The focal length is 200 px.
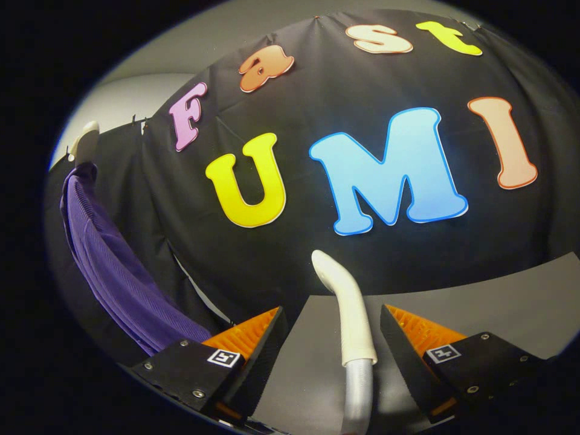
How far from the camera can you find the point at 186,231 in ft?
2.643

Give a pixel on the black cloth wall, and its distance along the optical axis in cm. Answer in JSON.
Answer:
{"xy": [360, 78], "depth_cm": 37.0}

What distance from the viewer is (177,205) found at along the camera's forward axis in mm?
801

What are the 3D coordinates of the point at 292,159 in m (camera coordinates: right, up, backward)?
(0.002, 0.187, -0.542)

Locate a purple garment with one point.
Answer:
(112, 266)

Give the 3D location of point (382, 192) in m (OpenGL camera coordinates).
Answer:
(0.220, 0.073, -0.439)

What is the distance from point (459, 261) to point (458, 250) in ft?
0.131

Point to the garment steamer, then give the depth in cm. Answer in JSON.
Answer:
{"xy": [351, 315], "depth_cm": 19.5}

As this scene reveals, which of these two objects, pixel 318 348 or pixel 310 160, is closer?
pixel 318 348

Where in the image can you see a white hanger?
(84, 139)

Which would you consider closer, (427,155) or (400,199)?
(427,155)

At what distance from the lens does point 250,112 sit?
1.831 feet

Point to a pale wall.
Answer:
[119,97]

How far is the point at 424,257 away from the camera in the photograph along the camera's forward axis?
41.8cm

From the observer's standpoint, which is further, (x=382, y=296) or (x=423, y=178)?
(x=423, y=178)

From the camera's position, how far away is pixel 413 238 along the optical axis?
1.389 feet

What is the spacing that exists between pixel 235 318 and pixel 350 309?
0.817 m

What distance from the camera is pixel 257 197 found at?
24.75 inches

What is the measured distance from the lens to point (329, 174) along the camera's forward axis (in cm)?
50.1

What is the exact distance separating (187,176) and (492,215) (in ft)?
3.423

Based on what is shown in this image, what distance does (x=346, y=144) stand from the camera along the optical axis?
1.482 feet

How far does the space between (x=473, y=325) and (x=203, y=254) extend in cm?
88.8
